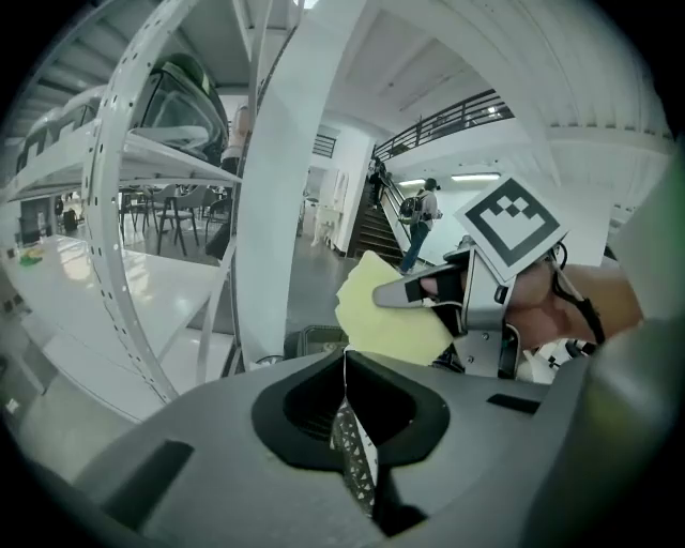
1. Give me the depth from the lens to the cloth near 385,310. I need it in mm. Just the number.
174
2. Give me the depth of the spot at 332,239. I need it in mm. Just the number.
3159
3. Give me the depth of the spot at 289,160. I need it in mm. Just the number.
483
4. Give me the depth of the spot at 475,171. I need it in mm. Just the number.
2478
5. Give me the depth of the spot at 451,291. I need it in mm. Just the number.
117
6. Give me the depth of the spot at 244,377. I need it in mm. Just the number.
64
